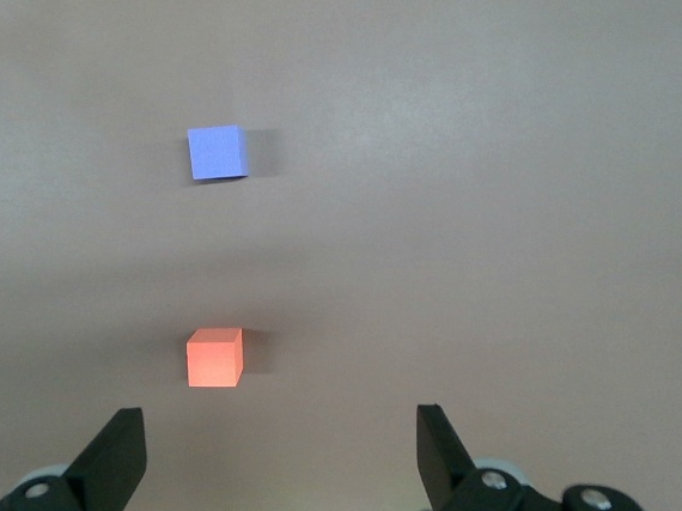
> If the gripper moved a little to the left in this view, would it get closer to the blue block at (217, 147)?
A. yes B. no
A.
> Is the blue block at (217, 147) neither right of the centre nor in the exact middle of the photo?
A. no B. yes
B.
> Would the horizontal pixel coordinate of the centre be larger than that of the orange block at (214, 348)?
A. yes B. no
A.
